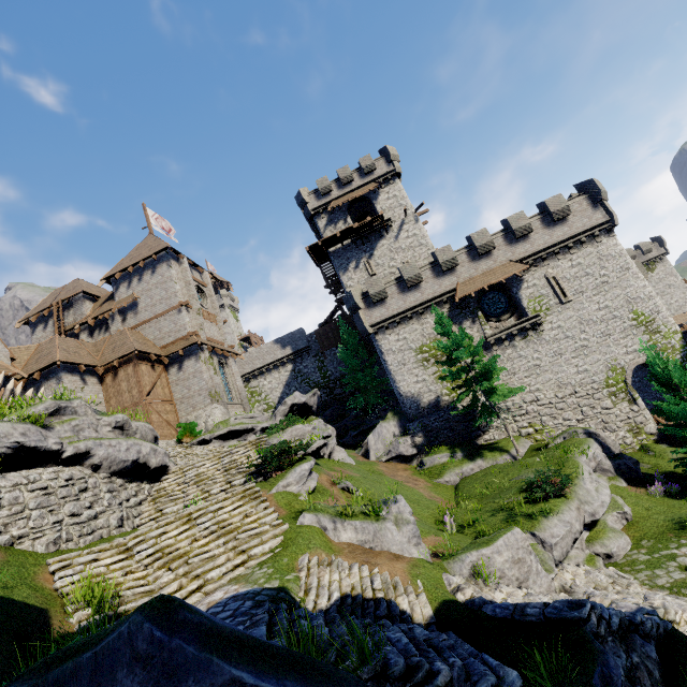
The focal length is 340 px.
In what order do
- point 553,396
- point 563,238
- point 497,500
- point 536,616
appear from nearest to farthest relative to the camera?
point 536,616
point 497,500
point 553,396
point 563,238

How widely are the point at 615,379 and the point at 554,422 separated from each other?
17.6ft

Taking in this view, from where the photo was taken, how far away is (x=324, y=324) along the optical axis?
46969mm

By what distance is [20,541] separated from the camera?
899cm

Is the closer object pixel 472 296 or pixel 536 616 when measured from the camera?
pixel 536 616

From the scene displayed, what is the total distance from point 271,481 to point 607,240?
28.8 m

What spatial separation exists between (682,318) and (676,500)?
170 feet

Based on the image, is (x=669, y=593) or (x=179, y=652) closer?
(x=179, y=652)

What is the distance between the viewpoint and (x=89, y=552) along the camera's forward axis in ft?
29.9

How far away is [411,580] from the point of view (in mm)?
8586

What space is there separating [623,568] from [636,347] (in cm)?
1722

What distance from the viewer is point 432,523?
1492 centimetres

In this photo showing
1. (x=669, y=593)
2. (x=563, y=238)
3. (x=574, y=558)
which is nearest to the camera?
(x=669, y=593)

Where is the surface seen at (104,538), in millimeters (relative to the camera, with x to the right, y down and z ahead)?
(-7811, 6372, 11234)

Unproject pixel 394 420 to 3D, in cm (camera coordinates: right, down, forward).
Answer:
(394, 594, 2656)

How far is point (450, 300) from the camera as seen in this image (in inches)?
1071

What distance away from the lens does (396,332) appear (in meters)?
27.6

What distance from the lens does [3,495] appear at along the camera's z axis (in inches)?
360

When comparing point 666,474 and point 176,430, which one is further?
point 176,430

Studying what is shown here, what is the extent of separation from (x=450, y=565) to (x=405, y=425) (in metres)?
16.1

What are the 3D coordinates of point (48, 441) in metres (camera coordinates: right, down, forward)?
(-9.49, 3.16, 11.06)

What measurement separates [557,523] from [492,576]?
5.23 meters

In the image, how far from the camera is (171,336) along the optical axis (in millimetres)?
27859
